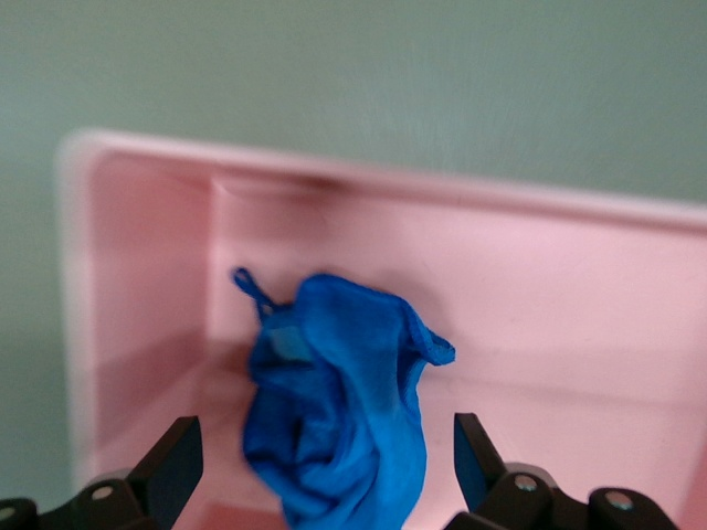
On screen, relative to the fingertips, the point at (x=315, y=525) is lower.
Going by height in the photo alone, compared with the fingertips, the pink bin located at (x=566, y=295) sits higher.
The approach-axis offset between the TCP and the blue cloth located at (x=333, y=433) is 6.3 cm.
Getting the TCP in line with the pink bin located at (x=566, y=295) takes 13.1 cm right and 3.4 cm up.
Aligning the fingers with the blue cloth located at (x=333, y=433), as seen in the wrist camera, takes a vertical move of 3.8 cm down.
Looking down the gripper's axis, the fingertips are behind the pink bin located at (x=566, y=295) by 8.1 cm.
